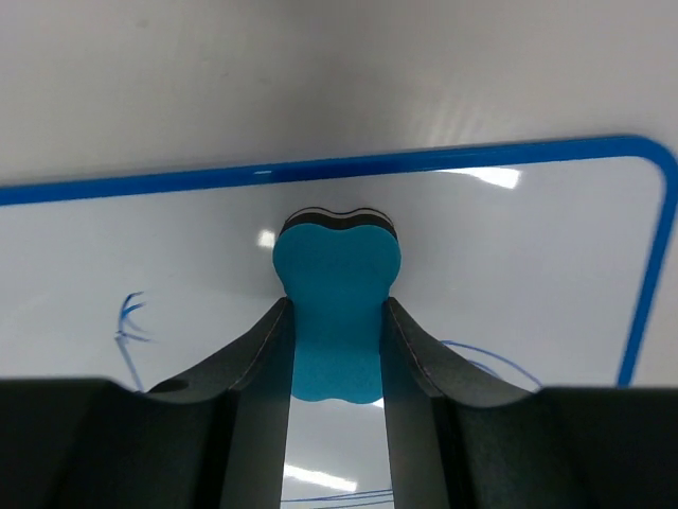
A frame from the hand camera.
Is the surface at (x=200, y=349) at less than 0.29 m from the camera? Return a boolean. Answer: true
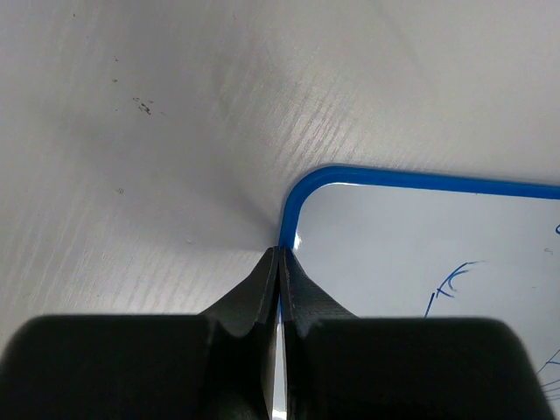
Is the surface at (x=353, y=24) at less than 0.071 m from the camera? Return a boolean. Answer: false
